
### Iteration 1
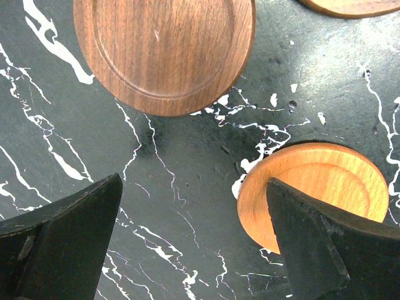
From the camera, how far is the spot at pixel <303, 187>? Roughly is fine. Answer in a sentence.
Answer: Looking through the camera, the spot at pixel <303, 187> is about 15cm away.
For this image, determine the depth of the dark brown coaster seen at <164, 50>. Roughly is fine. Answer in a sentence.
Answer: Looking through the camera, the dark brown coaster seen at <164, 50> is about 12cm away.
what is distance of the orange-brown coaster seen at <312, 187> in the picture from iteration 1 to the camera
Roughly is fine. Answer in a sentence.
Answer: Seen from the camera, the orange-brown coaster seen at <312, 187> in the picture from iteration 1 lies at a depth of 15cm.
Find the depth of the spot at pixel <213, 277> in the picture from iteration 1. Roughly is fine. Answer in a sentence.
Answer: The picture puts the spot at pixel <213, 277> in the picture from iteration 1 at a depth of 21cm.

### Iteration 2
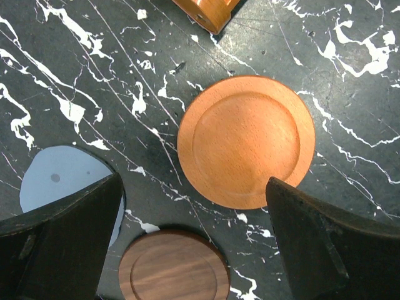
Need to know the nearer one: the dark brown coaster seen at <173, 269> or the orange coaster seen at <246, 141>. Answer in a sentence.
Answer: Between the dark brown coaster seen at <173, 269> and the orange coaster seen at <246, 141>, the one that comes first in depth is the orange coaster.
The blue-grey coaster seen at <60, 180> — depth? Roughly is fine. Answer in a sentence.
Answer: From the viewpoint of this photo, the blue-grey coaster seen at <60, 180> is 18cm away.

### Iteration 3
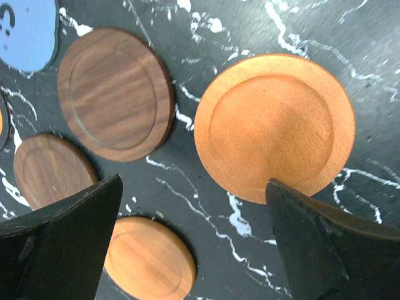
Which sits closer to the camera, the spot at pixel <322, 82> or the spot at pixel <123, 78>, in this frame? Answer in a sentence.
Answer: In this photo, of the spot at pixel <322, 82> and the spot at pixel <123, 78>, the one closer to the camera is the spot at pixel <322, 82>.
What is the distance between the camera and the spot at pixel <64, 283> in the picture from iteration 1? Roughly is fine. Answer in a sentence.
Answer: The spot at pixel <64, 283> in the picture from iteration 1 appears at a camera distance of 9cm.
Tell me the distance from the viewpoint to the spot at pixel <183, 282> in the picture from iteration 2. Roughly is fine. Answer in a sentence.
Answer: Along the camera's viewing axis, the spot at pixel <183, 282> in the picture from iteration 2 is 19cm out.
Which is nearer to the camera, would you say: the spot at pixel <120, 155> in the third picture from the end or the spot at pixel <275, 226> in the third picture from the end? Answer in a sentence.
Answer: Of the spot at pixel <120, 155> in the third picture from the end and the spot at pixel <275, 226> in the third picture from the end, the shallower in depth is the spot at pixel <275, 226> in the third picture from the end.
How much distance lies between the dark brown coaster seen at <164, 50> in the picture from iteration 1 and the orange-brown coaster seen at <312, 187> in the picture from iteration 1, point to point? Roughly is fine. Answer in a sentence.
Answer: The vector from the dark brown coaster seen at <164, 50> in the picture from iteration 1 to the orange-brown coaster seen at <312, 187> in the picture from iteration 1 has a length of 11cm.
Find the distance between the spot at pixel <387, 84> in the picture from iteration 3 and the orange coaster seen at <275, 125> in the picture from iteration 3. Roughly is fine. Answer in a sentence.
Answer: The vector from the spot at pixel <387, 84> in the picture from iteration 3 to the orange coaster seen at <275, 125> in the picture from iteration 3 has a length of 6cm.
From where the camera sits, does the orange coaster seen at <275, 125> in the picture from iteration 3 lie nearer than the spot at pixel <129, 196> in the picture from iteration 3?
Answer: yep
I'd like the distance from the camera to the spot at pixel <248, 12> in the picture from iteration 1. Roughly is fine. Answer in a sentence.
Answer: Relative to the camera, the spot at pixel <248, 12> in the picture from iteration 1 sits at a depth of 11cm.
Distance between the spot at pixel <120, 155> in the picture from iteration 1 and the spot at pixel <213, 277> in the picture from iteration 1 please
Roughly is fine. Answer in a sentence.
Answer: The distance from the spot at pixel <120, 155> in the picture from iteration 1 to the spot at pixel <213, 277> in the picture from iteration 1 is 13cm.
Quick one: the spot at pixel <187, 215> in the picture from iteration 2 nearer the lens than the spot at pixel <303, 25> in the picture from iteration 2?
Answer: nope
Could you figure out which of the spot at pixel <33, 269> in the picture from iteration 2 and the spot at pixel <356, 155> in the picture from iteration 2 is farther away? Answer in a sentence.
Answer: For the spot at pixel <33, 269> in the picture from iteration 2 versus the spot at pixel <356, 155> in the picture from iteration 2, the deeper object is the spot at pixel <356, 155> in the picture from iteration 2.
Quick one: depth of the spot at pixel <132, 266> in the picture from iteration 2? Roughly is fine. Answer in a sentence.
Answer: The distance from the camera to the spot at pixel <132, 266> in the picture from iteration 2 is 19cm.
